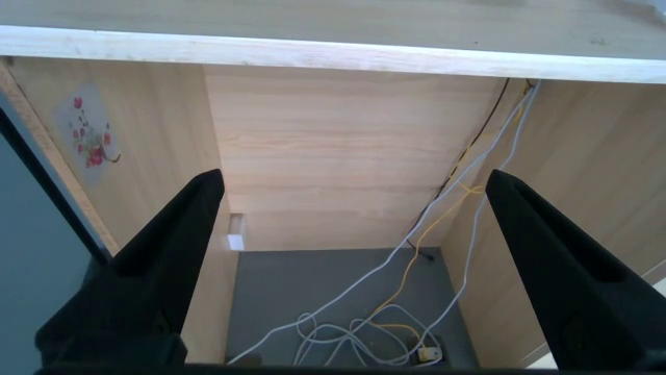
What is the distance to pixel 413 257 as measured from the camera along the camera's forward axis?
1.16 metres

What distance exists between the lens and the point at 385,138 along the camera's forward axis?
0.86 meters

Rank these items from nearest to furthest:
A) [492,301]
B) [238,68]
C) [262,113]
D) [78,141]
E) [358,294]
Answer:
1. [78,141]
2. [238,68]
3. [262,113]
4. [492,301]
5. [358,294]

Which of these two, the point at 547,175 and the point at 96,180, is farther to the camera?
the point at 547,175

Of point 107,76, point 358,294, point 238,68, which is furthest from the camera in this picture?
point 358,294

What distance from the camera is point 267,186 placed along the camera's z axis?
93.4 centimetres

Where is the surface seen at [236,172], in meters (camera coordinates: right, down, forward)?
(-0.242, -0.066, 0.882)

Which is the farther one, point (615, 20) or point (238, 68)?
point (238, 68)

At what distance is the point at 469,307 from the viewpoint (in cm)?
104.8

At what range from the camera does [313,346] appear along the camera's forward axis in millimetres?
976

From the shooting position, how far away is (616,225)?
1.941ft

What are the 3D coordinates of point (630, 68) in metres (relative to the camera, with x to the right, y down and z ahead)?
(0.229, -0.101, 0.261)

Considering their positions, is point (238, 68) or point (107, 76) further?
point (238, 68)

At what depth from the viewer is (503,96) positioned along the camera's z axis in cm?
79.3

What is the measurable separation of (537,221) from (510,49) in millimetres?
201

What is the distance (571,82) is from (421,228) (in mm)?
596

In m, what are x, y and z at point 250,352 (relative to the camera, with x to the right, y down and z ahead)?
(-0.221, 0.420, 0.942)

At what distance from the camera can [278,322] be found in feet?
3.25

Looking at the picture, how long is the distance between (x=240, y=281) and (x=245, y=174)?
352mm

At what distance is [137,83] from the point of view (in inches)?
15.90

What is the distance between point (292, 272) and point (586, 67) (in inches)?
37.06

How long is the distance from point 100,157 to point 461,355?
3.428 feet

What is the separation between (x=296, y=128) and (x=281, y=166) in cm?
12.2
